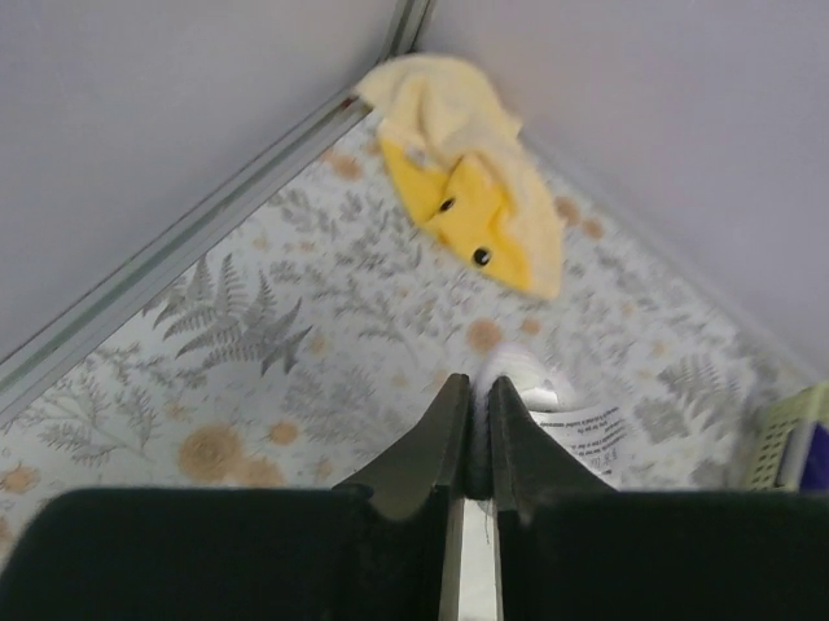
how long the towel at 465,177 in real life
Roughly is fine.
29 cm
